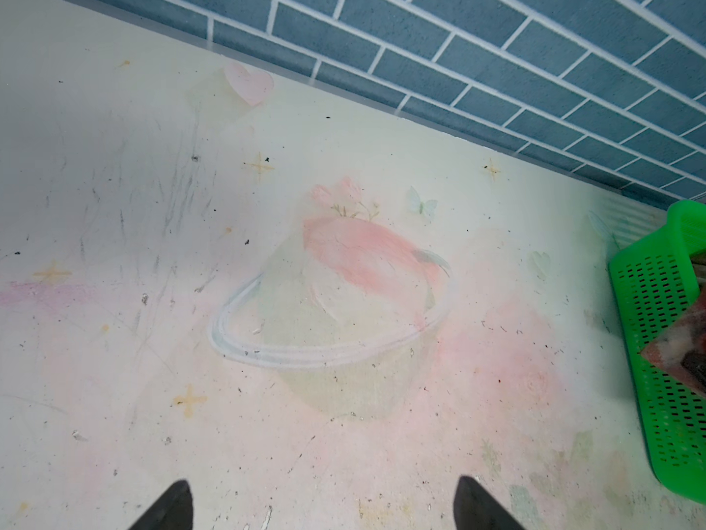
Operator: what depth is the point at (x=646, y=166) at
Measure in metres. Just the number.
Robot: 0.611
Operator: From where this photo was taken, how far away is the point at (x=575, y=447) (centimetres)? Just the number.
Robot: 40.5
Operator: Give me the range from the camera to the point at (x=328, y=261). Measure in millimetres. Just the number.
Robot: 336
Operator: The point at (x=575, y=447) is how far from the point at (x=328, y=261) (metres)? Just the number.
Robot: 0.363
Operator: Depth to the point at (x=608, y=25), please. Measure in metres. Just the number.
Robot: 0.395
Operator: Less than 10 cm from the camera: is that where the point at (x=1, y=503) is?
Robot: No
